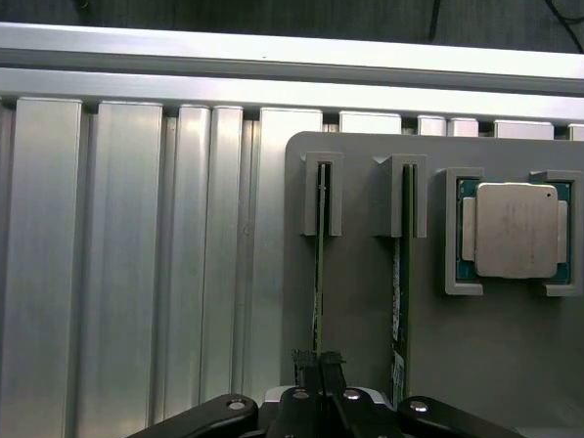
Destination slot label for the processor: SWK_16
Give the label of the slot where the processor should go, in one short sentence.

The processor should go in slot SWK_16.

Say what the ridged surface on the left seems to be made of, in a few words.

Metal, likely aluminium

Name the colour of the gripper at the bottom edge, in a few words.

Mostly black

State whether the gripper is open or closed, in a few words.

Closed

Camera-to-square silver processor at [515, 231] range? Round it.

Approximately 7 inches

